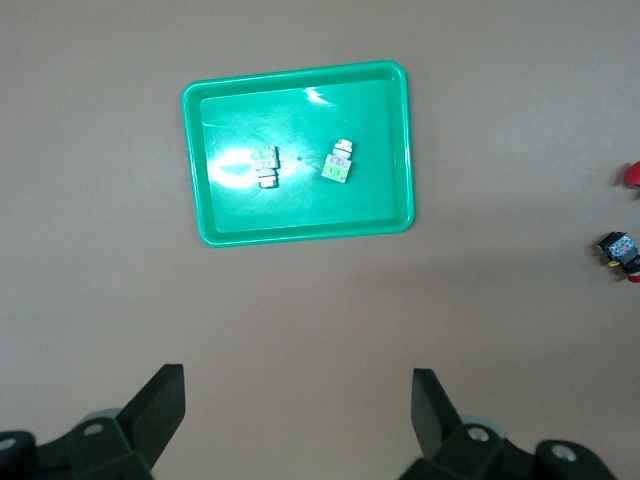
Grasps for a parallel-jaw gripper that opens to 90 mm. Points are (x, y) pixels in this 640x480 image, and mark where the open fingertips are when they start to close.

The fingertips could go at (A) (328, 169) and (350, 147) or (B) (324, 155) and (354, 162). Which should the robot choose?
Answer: B

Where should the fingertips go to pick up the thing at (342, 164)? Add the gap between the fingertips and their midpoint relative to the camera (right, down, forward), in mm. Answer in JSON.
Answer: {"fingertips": [[321, 154], [356, 166]], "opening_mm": 56, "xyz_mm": [25, -130, 600]}

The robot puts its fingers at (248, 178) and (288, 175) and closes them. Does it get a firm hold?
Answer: Yes

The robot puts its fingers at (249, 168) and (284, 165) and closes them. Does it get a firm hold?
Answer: Yes

